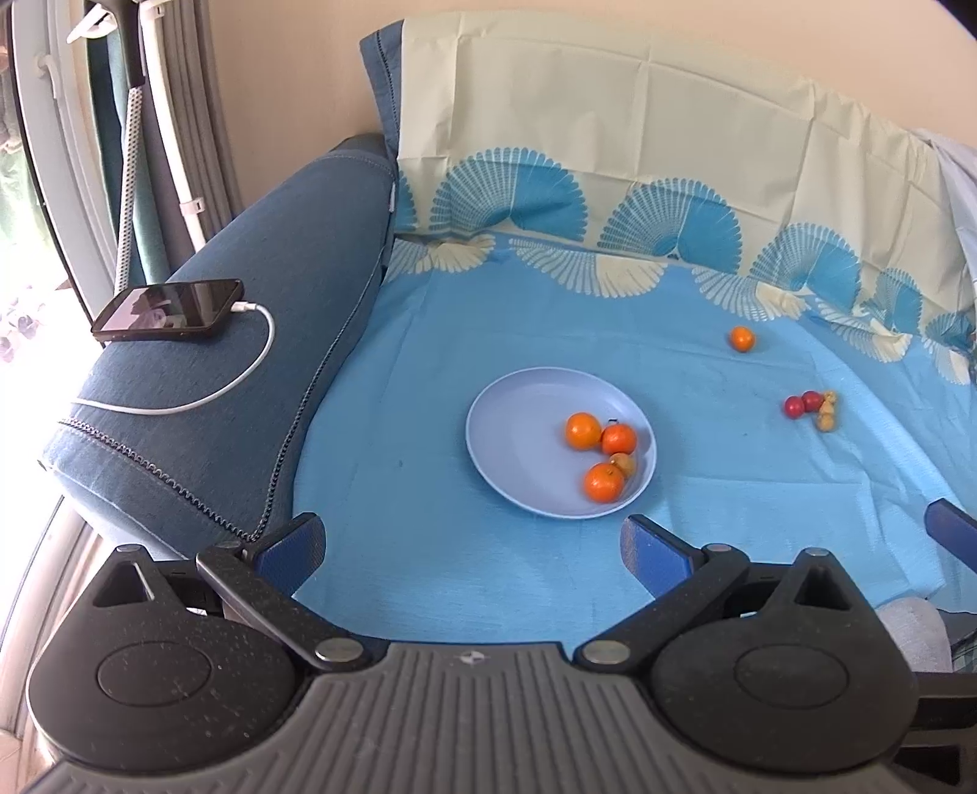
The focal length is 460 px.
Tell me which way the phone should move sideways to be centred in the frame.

right

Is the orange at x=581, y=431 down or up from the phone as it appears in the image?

down

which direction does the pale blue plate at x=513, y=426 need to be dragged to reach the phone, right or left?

left

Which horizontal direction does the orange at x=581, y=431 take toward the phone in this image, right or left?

left

